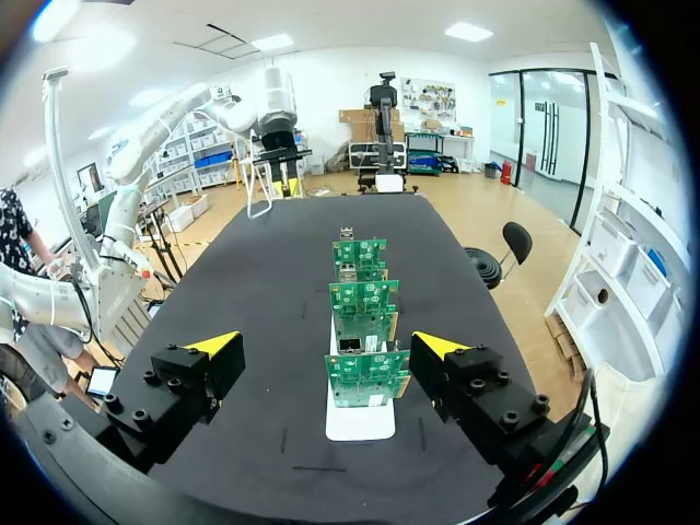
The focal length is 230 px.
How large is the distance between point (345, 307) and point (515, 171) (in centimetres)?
479.5

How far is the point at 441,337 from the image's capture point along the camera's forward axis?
0.305 metres

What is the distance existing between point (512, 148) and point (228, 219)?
5.032 meters

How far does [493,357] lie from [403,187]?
2.850 metres

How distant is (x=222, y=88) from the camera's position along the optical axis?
3.284 m

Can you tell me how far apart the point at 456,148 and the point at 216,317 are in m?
4.831

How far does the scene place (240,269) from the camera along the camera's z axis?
0.502 metres

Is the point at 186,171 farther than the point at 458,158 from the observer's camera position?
No

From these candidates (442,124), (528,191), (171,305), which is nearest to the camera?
(171,305)

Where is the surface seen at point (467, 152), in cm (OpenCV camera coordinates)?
(263.9, -209.3, 378.7)

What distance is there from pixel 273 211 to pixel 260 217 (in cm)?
5.3

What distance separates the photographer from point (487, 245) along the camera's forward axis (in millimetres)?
1805

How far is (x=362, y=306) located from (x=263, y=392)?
0.182 m

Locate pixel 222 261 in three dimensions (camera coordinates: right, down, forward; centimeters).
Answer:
(-28.8, 1.4, 53.6)

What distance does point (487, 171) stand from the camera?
359.1 centimetres

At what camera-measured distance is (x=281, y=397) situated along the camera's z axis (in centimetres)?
25.1

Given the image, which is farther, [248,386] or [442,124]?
[442,124]

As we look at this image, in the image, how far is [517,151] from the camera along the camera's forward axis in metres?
2.985

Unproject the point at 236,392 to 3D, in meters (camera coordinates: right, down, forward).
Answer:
(-0.137, 0.186, 0.256)

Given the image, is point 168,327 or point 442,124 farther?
point 442,124

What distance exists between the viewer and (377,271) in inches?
11.68

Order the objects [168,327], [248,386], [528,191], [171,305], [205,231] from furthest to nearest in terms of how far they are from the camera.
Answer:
1. [528,191]
2. [205,231]
3. [171,305]
4. [168,327]
5. [248,386]

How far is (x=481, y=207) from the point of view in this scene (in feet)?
8.147
